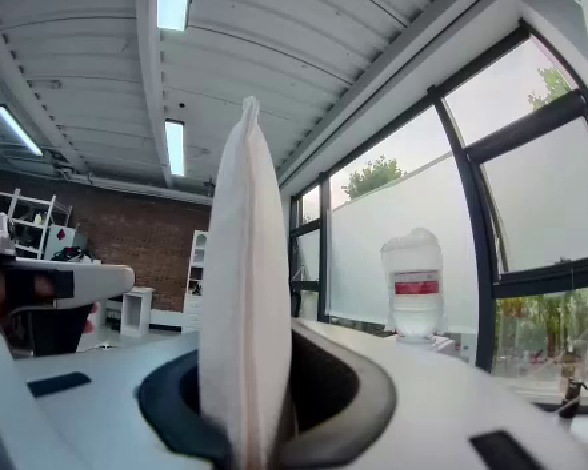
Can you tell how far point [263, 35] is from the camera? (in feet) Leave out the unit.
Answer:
3.7
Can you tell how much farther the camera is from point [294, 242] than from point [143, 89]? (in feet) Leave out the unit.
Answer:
6.0
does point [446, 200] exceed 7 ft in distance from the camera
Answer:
nope
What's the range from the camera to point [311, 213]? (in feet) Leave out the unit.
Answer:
10.0
